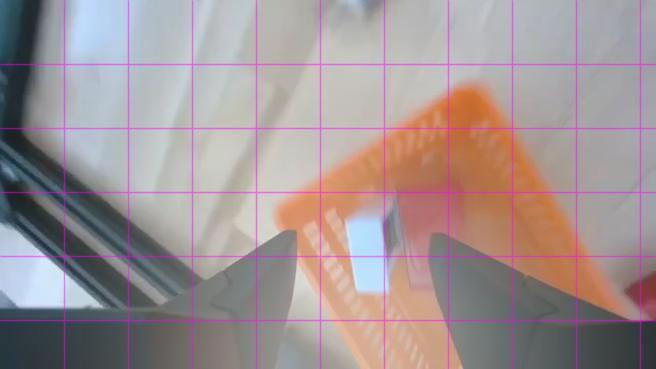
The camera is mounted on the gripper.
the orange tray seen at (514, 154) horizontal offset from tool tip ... right: 0.064 meters
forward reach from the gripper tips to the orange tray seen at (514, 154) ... 0.034 meters
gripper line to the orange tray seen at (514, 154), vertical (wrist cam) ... up: 0.023 meters
